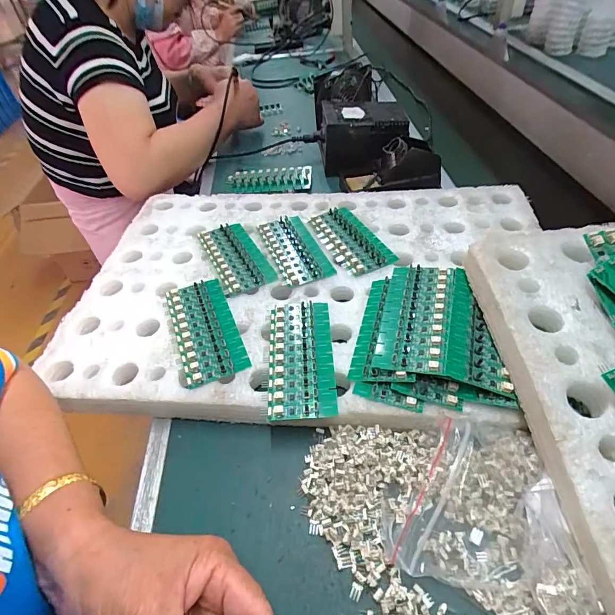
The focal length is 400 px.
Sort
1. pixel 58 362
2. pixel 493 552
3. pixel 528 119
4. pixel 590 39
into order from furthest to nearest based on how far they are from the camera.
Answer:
pixel 590 39
pixel 528 119
pixel 58 362
pixel 493 552

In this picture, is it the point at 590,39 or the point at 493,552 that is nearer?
the point at 493,552

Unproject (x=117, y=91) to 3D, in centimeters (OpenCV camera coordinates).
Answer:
(-31.3, -35.7, 66.2)

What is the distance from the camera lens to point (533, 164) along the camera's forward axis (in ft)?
2.380

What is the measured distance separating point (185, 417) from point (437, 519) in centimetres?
24.1

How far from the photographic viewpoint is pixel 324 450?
1.162ft

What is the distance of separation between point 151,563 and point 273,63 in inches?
56.32

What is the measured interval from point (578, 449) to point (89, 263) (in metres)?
1.859

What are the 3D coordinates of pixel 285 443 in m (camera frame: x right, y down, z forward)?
(-0.020, 0.126, 0.372)

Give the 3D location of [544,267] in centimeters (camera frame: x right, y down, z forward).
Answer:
(21.8, -3.6, 37.0)

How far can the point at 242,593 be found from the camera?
21.2 centimetres

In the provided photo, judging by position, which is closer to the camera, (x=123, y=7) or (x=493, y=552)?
(x=493, y=552)

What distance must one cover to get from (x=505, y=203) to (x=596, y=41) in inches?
36.10

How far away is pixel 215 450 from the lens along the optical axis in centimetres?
37.0

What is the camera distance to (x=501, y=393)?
33.5 centimetres

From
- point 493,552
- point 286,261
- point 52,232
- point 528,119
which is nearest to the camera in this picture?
point 493,552

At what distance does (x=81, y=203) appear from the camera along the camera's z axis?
2.895 ft

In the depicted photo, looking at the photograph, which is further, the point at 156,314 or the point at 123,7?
the point at 123,7

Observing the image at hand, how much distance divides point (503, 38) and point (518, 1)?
0.422 m

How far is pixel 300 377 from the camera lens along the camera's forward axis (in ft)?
1.236

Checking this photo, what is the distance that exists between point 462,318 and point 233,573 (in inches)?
11.03

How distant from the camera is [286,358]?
0.392m

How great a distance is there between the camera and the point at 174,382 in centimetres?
38.9
